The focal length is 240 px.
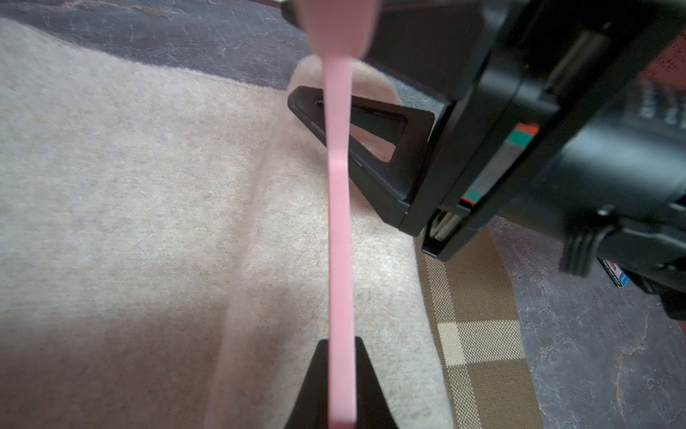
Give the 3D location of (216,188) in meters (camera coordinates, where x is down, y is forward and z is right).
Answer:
(-0.016, 0.172, -0.088)

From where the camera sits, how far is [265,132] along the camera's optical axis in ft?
0.670

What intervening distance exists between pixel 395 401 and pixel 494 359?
0.513 feet

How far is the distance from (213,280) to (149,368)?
0.159ft

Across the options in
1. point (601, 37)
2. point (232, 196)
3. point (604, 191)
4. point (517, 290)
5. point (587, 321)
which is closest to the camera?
point (601, 37)

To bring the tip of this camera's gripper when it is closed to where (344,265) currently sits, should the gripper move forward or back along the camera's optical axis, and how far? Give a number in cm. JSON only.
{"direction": "back", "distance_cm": 3.0}

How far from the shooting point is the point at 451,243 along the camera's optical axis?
10.7 centimetres

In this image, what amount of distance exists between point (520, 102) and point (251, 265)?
5.21 inches

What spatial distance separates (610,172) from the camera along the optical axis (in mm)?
68

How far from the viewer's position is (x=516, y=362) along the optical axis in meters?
0.223

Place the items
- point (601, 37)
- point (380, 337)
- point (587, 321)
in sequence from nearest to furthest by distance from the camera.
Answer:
1. point (601, 37)
2. point (380, 337)
3. point (587, 321)

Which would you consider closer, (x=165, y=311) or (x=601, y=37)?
(x=601, y=37)

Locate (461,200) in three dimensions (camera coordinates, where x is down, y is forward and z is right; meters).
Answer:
(-0.004, 0.085, 0.043)

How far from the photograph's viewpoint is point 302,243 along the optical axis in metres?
0.141

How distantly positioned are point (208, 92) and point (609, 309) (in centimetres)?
53.3

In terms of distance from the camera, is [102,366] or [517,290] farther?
[517,290]

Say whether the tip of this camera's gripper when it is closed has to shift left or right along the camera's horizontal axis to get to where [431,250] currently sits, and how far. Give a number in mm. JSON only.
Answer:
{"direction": "right", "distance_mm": 44}

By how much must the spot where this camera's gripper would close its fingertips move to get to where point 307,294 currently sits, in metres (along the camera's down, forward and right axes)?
(-0.009, 0.034, -0.018)

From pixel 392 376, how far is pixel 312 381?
0.071 metres

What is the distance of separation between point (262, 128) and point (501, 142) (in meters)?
0.184

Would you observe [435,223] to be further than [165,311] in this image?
No

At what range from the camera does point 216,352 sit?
5.40 inches

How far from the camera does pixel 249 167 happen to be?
187 mm

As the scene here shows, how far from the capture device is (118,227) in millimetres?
143

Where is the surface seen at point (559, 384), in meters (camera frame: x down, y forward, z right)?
(0.167, 0.248, 0.227)

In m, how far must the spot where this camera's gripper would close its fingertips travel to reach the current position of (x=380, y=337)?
0.042

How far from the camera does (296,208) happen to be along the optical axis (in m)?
0.149
